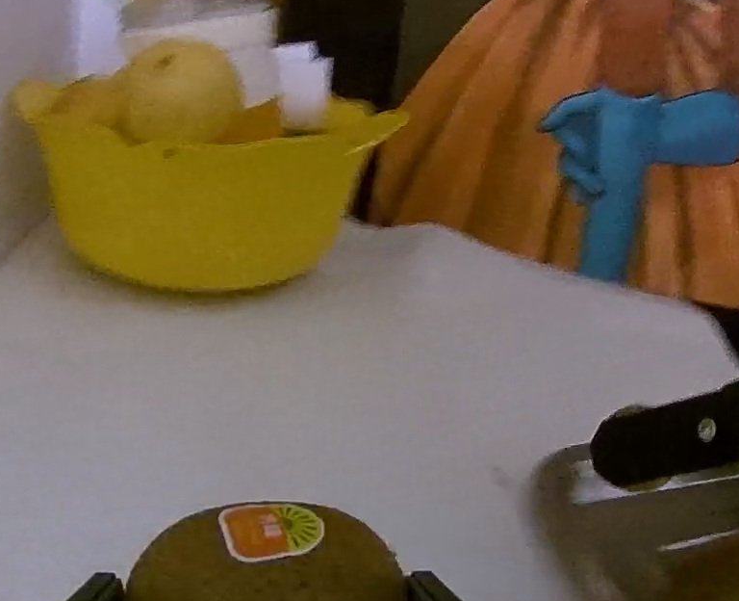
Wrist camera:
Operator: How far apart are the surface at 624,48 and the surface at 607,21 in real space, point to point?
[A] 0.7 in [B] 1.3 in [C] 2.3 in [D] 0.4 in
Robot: [B] 1.3 in
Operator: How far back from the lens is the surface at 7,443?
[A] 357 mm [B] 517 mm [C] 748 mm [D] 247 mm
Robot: [D] 247 mm
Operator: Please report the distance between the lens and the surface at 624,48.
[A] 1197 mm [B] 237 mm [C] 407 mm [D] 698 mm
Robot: [D] 698 mm
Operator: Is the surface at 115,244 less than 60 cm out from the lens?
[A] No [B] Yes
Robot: [B] Yes
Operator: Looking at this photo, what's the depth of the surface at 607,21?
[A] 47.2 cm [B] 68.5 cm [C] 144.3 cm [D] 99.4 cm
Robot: [B] 68.5 cm
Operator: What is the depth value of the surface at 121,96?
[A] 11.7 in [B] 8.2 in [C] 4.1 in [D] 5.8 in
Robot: [A] 11.7 in
